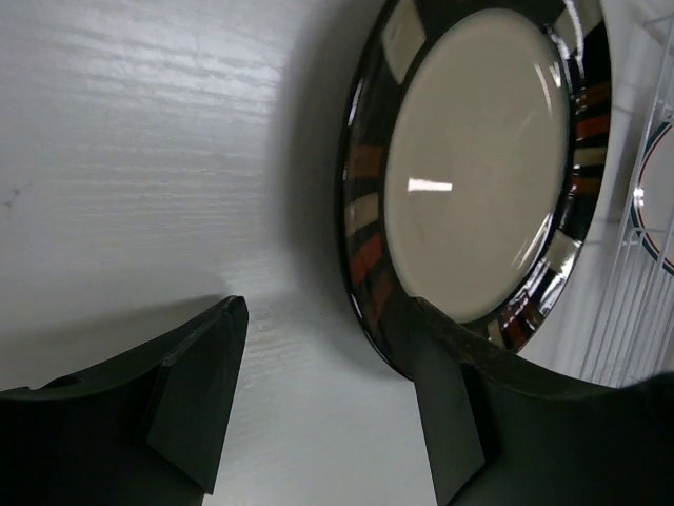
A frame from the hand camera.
[request] If the gripper were to line up with the dark plate seen at (392,316), would it shift left or right?
[reply] Right
[request] If the gripper were to line up with the black-rimmed cream plate seen at (478,118), would it shift left or right?
[reply] Right
[request] Give the depth of the dark plate seen at (392,316) relative to the camera. Roughly is fine.
[reply] 0.17 meters
[request] what's the forward distance to the black-rimmed cream plate seen at (478,118) from the fingertips along the gripper's axis
Roughly is fine.
[reply] 0.09 meters
